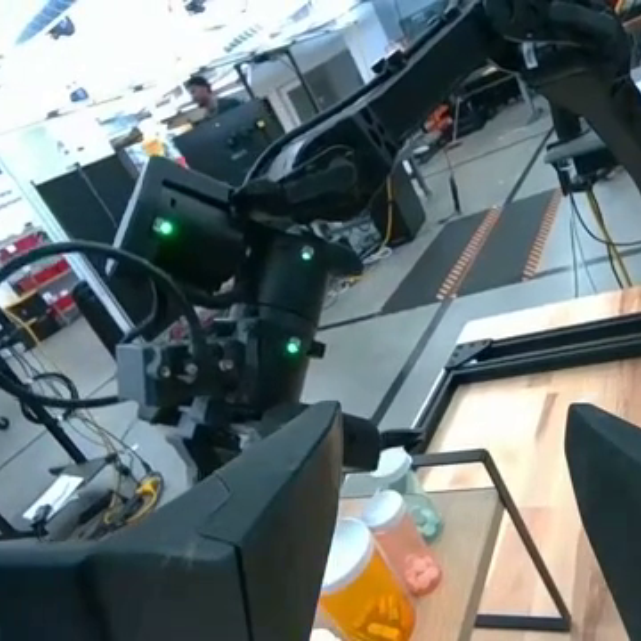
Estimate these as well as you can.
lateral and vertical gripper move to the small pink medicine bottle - 0.3 cm left and 19.4 cm down
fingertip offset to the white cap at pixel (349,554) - 3.9 cm left, 15.9 cm down and 14.5 cm forward
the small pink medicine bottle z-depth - 33.7 cm
